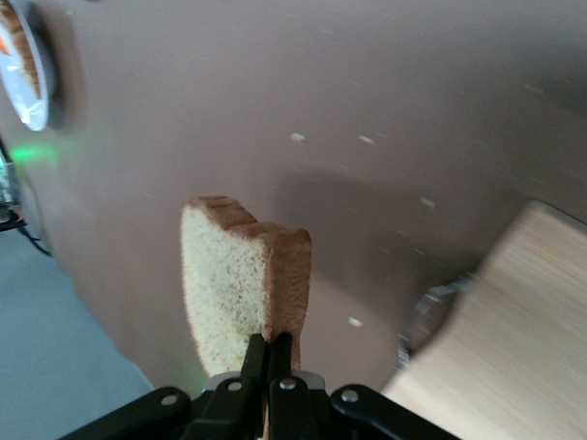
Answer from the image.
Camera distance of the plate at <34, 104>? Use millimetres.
642 millimetres

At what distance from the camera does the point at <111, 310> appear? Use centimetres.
82.3 centimetres

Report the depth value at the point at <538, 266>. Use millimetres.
215 millimetres

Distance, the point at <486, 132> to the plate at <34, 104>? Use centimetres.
71.7 centimetres

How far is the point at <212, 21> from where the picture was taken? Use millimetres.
347 millimetres

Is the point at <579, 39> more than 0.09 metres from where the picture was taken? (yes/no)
yes

